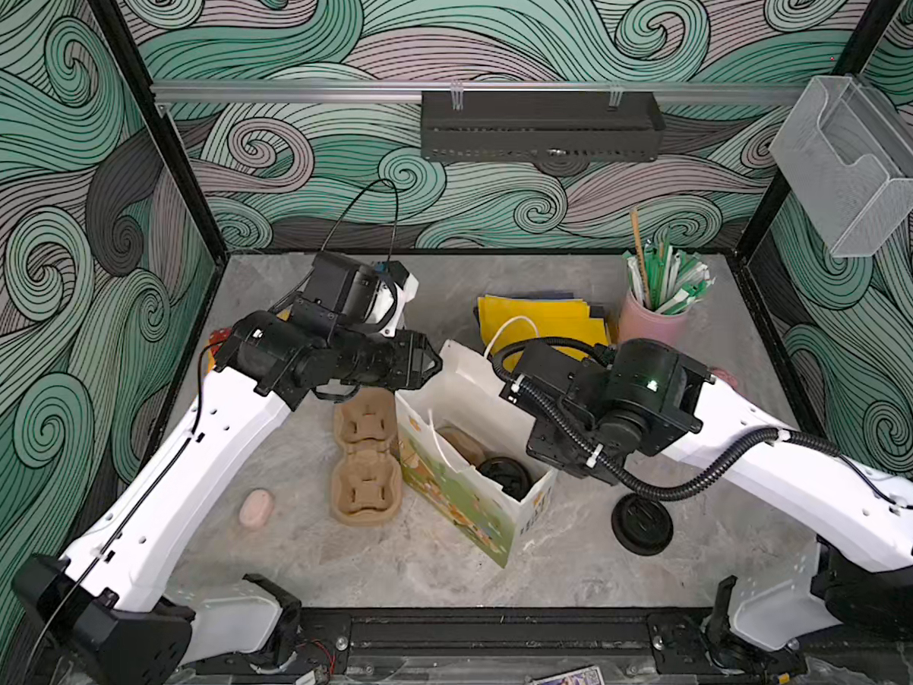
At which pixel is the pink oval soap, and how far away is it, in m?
(256, 507), 0.848 m
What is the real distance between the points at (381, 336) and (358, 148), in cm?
59.2
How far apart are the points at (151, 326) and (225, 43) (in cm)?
51.7
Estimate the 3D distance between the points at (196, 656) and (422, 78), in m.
0.870
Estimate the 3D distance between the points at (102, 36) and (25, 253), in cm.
38.7
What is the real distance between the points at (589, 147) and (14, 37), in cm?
82.6
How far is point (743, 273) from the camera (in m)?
1.262
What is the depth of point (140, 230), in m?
0.979
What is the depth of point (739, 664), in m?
0.642
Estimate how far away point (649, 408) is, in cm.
41.3
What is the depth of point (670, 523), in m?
0.841
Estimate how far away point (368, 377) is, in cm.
59.9
